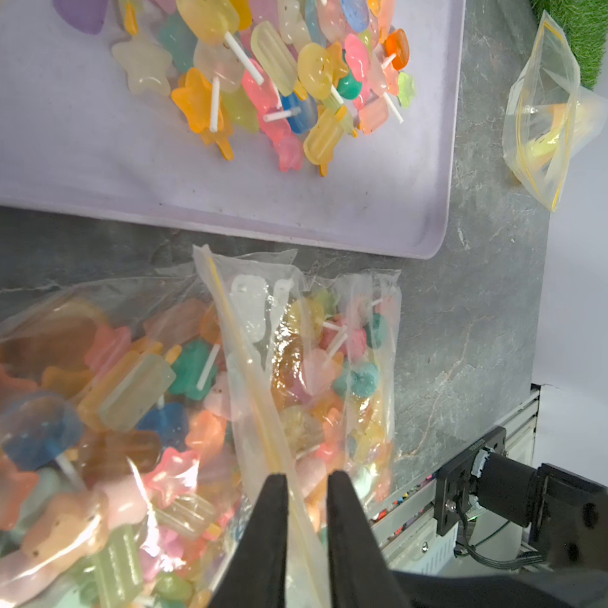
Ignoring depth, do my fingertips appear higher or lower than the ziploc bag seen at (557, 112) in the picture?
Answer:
Lower.
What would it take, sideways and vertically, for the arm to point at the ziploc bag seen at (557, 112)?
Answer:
Right by 258 millimeters, then up by 90 millimeters.
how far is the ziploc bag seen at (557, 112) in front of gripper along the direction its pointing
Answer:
319 millimeters.
